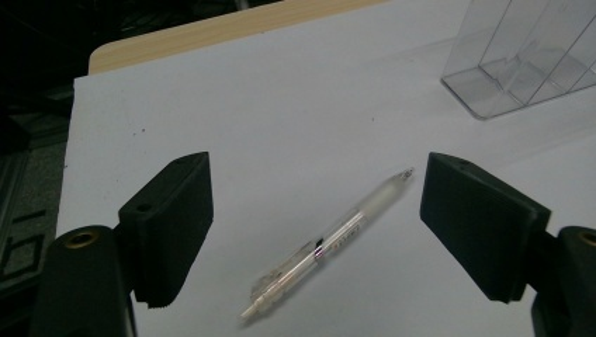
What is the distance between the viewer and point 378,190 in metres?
0.21

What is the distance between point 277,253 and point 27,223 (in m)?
1.18

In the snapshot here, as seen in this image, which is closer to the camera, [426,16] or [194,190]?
[194,190]

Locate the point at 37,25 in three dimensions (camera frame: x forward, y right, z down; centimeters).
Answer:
(107.9, -92.9, -50.9)

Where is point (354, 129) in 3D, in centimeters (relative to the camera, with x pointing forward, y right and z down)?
(25.1, 4.6, -3.2)

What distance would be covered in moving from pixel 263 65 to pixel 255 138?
99mm

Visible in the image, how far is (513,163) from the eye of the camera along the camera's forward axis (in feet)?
0.73

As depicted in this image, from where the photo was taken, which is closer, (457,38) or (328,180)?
(328,180)

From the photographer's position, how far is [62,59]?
3.877 feet

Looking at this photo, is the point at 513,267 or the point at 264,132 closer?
the point at 513,267

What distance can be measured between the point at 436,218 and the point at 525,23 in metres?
0.20

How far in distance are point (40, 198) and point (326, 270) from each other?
1.24 meters

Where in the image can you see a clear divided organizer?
(527, 56)

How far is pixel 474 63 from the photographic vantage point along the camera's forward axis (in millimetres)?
257

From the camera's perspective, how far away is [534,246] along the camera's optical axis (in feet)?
0.23

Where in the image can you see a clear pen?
(331, 243)

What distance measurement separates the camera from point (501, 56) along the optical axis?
239 millimetres

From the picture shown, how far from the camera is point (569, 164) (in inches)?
8.60

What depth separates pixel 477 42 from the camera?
24.4 cm
